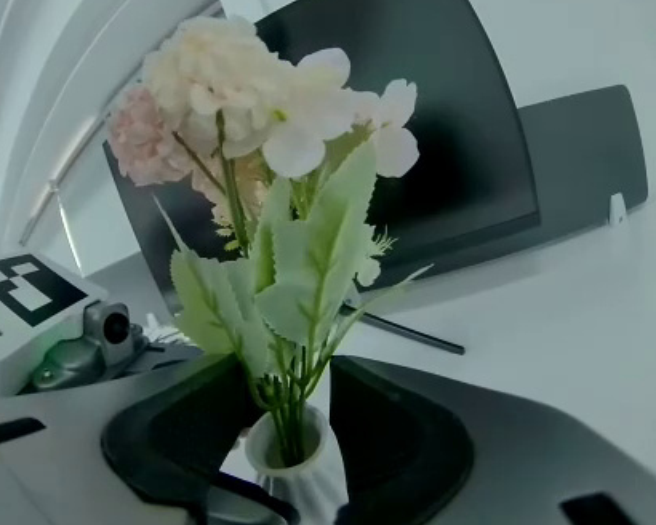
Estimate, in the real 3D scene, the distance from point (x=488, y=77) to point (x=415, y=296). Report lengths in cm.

33 cm

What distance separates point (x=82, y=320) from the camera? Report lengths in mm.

86 mm

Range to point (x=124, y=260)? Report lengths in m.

0.58 m

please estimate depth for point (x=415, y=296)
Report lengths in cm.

42 cm

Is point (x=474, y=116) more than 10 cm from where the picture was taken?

yep

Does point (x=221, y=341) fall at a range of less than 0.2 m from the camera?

yep

